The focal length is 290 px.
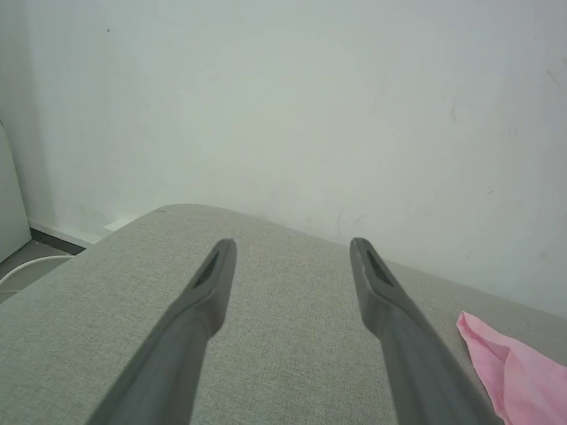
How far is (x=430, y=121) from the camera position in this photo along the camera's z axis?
46.7 cm

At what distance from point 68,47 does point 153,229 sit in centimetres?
47.3

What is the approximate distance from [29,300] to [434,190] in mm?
573

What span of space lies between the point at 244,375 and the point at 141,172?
57.2cm

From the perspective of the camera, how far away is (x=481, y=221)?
20.17 inches

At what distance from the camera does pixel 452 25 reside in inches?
15.94

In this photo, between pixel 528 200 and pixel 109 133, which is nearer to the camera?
pixel 528 200

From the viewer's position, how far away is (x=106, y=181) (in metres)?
0.712

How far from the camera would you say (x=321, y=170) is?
55.5 centimetres

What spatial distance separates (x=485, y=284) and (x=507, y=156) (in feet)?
0.873

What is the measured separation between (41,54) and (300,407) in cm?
80.0

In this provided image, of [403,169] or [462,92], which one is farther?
[403,169]

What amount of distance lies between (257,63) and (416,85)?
271mm

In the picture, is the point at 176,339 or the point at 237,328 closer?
the point at 176,339

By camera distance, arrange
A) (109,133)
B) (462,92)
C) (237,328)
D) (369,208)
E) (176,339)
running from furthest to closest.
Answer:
1. (109,133)
2. (369,208)
3. (462,92)
4. (237,328)
5. (176,339)

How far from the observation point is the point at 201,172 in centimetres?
62.8

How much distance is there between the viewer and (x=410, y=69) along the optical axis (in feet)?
1.459

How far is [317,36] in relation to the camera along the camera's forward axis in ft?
1.516

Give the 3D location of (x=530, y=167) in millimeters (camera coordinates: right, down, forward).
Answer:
(412, -75, 452)

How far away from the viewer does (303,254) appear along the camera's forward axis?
1.307ft

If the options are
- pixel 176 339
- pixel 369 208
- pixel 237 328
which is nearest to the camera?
pixel 176 339

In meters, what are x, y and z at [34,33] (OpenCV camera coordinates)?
(-0.507, -0.365, 0.587)

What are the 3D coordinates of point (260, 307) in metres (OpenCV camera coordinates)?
(-0.023, 0.094, 0.291)
